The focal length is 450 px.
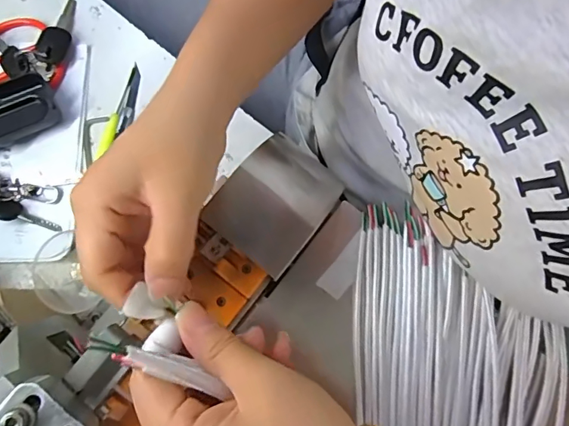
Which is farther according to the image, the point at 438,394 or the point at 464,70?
the point at 438,394

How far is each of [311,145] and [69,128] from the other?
0.760ft

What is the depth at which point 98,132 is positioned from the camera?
41.9 cm

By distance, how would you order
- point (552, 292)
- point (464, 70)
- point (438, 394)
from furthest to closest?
1. point (438, 394)
2. point (552, 292)
3. point (464, 70)

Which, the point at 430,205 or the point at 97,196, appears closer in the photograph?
the point at 97,196

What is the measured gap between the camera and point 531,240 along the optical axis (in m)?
0.211

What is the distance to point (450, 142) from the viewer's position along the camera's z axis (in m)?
0.221

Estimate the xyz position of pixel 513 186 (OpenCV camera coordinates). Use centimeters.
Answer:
(10.0, -1.2, 20.4)

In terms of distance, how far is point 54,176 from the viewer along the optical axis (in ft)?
1.345

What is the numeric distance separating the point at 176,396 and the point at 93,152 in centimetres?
29.1

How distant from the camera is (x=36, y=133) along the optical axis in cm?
41.1

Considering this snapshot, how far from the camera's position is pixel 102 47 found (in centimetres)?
43.1

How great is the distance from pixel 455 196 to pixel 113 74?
342 mm

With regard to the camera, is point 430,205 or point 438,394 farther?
point 438,394

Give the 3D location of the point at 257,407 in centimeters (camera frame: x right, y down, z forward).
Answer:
(-1.2, 7.9, 19.1)

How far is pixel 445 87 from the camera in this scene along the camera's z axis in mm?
212

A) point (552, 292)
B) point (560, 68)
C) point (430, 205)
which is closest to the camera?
point (560, 68)

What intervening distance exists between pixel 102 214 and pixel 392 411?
20.6cm

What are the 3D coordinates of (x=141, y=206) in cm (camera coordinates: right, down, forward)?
(-7.0, -0.4, 21.6)

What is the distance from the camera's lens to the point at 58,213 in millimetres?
404

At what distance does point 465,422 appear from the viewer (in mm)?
292

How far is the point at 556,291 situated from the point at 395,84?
4.90 inches

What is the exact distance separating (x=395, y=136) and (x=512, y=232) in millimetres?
81
